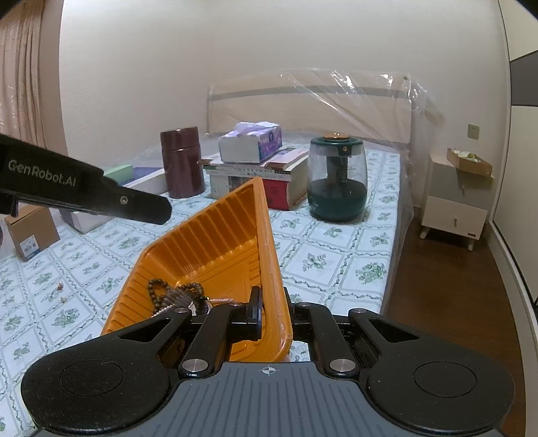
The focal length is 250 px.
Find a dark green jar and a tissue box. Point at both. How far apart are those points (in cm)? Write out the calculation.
Dark green jar: at (336, 181), depth ~ 44.2 cm
Tissue box: at (250, 144), depth ~ 48.7 cm
Difference in the image plane ~ 18.1 cm
Depth difference = 48.7 - 44.2 = 4.5 cm
Straight-line distance = sqrt(difference in the image plane**2 + depth difference**2) = sqrt(18.1**2 + 4.5**2) = 18.7 cm
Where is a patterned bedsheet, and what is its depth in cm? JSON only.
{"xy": [336, 255], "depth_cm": 37.9}
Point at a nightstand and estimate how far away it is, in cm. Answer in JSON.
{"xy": [457, 201], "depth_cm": 108.0}
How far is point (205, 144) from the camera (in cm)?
154.2
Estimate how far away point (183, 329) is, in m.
0.078
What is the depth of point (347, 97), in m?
1.358
